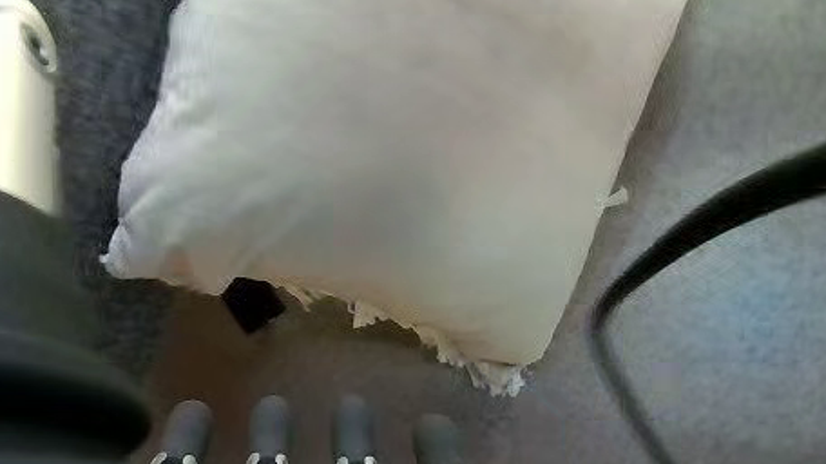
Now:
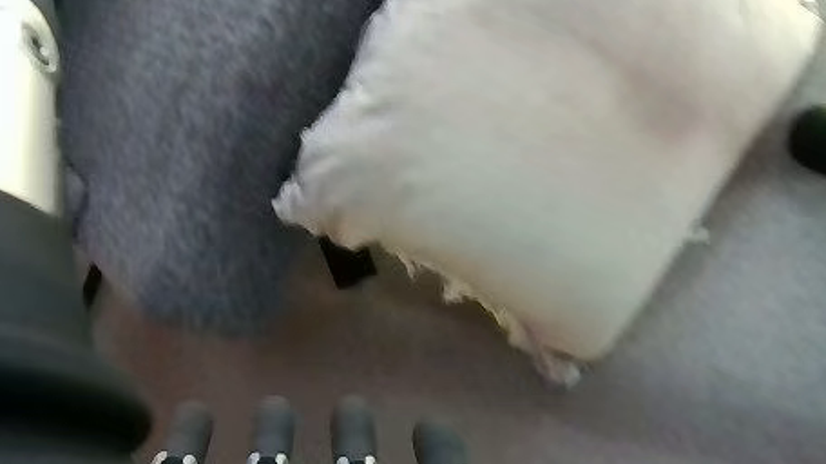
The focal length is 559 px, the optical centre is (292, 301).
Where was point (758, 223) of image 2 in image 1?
[681, 170]
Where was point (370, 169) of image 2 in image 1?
[211, 192]
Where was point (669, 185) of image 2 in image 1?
[573, 146]
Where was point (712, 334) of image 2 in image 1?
[661, 307]
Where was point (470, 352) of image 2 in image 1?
[402, 376]
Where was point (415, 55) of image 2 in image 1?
[229, 38]
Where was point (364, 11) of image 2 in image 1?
[166, 2]
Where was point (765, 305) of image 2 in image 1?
[712, 262]
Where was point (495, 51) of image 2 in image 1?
[327, 18]
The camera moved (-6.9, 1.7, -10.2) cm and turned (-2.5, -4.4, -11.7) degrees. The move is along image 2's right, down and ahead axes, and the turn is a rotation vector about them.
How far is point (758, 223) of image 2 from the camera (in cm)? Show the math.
Match in image 1: (681, 170)
Lens distortion: too large to triangulate
Depth ≈ 50.7 cm
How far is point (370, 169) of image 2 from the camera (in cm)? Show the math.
Match in image 1: (211, 192)
Lens distortion: small
Without the rotation = (211, 192) rotated by (2.5, 4.4, 11.7) degrees = (280, 158)
Shift in x = 280 − 370 = -90 px
Pixels from centre = 280 − 292 = -12 px
Depth = (focal length × move right − pixels from centre × move ahead) ÷ shift = (559 × (-6.9) − (-12) × (-10.2)) ÷ (-90) = (-3857.1 − 122.4) ÷ (-90) = -3979.5 ÷ (-90) = 44.2 cm
